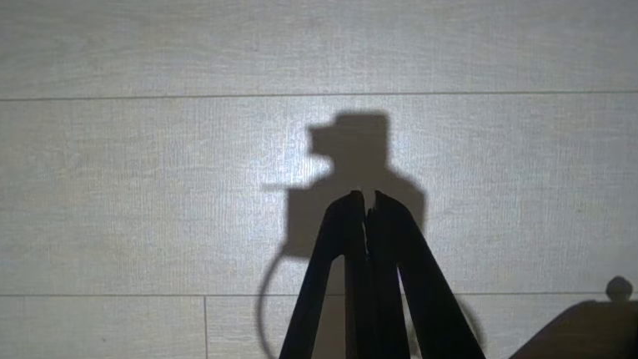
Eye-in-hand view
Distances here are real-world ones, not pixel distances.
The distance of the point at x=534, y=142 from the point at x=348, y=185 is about 18.4 cm.
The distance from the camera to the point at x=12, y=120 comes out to 54.3 cm.
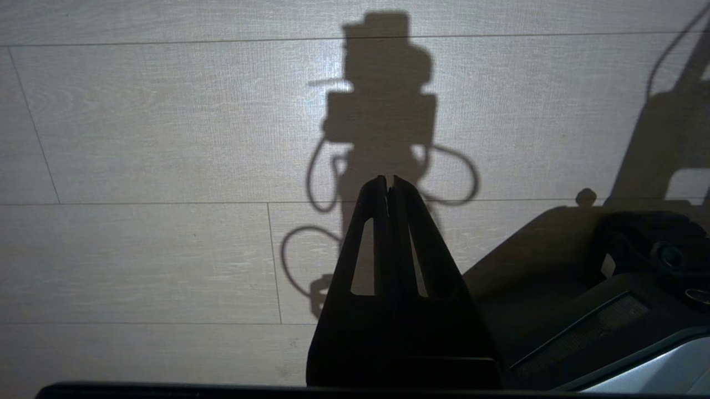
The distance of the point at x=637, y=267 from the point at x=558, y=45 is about 25.3 cm.
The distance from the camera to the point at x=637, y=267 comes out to 36.5 cm.
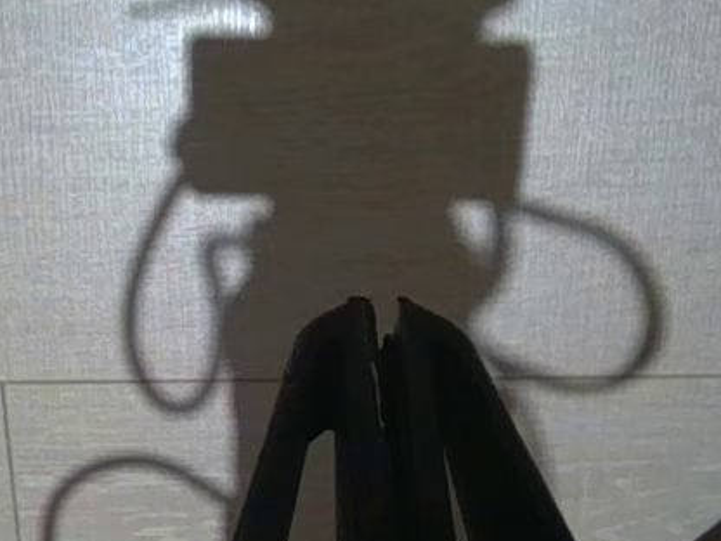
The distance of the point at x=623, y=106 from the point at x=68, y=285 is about 22.8 cm.
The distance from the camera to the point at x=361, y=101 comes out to 44.2 cm.
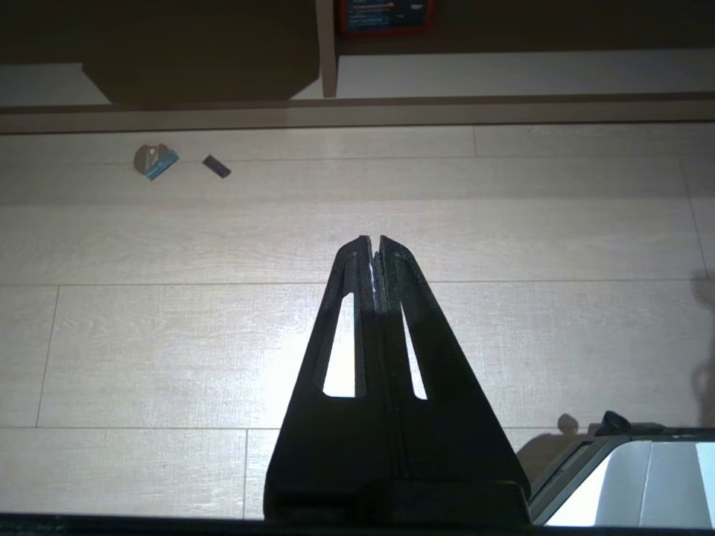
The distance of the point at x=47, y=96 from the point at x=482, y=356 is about 72.5 cm.
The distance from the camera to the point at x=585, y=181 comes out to 74.0 cm.
